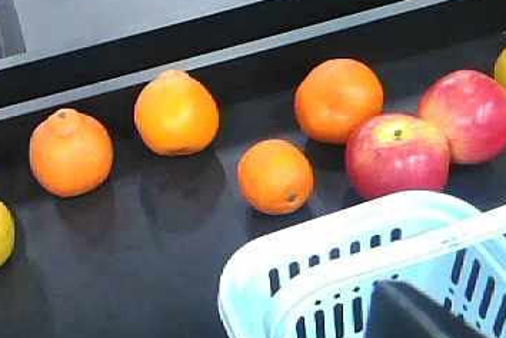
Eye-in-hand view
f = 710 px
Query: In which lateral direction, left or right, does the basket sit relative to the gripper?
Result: right
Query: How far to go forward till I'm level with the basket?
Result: roughly 21.4 cm
